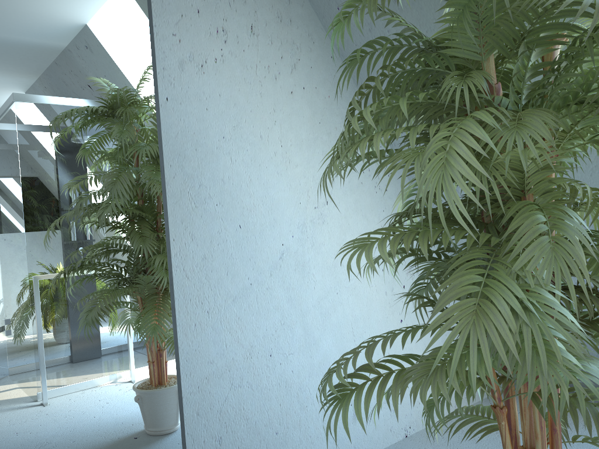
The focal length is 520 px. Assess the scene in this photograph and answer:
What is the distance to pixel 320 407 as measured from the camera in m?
2.18

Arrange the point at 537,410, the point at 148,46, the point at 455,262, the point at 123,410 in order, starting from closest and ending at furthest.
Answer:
the point at 455,262 < the point at 537,410 < the point at 123,410 < the point at 148,46

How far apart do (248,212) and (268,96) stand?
1.58ft

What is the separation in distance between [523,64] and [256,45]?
1.21 m

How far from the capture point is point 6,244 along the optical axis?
149 centimetres

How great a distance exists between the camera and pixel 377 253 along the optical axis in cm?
244

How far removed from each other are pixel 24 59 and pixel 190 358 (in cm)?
109

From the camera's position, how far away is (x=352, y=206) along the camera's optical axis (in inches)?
92.6

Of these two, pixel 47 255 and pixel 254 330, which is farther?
pixel 254 330

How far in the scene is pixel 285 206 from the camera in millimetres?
2113

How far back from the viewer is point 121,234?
170 centimetres

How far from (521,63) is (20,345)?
1.51 m

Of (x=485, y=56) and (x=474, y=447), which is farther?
(x=474, y=447)

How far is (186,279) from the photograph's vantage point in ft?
5.97

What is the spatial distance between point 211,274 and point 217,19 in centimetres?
96

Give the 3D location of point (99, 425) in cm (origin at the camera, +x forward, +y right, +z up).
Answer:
(163, -63, -63)

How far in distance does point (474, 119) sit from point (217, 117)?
117cm

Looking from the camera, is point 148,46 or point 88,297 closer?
point 88,297

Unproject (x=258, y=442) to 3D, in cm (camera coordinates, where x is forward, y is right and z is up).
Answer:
(198, -15, -83)

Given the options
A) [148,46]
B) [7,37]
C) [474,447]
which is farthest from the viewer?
[474,447]

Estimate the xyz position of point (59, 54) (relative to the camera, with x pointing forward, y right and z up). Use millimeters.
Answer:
(1605, -743, 528)

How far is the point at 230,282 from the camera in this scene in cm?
193

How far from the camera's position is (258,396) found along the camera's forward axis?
1986 mm
